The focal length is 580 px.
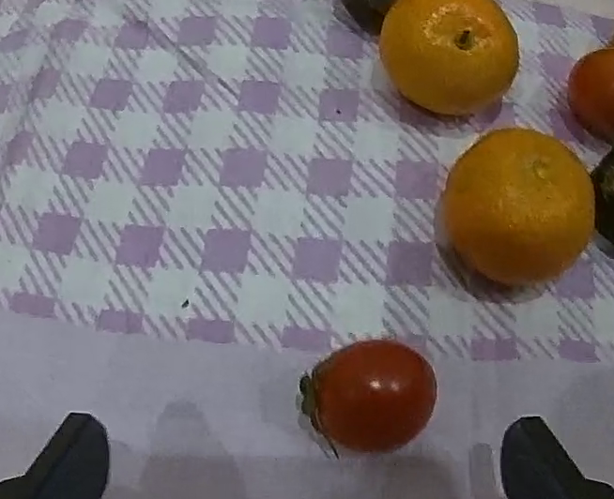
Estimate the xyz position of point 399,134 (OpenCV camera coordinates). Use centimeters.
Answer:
(3.2, -3.9, 19.4)

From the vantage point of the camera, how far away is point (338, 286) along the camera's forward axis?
17.9 centimetres

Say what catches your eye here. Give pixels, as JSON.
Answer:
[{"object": "small red cherry tomato", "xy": [372, 396]}]

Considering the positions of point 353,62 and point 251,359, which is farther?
point 353,62

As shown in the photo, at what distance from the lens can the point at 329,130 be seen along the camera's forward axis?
0.634 ft

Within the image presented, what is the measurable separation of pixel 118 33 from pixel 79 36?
15mm

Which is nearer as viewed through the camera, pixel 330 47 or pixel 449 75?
pixel 449 75

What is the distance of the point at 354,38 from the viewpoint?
204 millimetres

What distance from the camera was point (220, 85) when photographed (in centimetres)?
19.5

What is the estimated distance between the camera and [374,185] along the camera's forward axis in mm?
188

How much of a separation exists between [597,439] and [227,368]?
120 mm

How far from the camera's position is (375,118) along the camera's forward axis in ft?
0.640

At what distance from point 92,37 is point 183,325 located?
0.112m

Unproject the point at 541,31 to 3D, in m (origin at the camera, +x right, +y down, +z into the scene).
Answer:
(0.093, -0.087, 0.206)

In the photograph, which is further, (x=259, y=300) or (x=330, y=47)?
(x=330, y=47)

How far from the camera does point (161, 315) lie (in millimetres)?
176

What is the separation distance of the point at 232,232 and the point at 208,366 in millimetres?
43

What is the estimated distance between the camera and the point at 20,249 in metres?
0.179
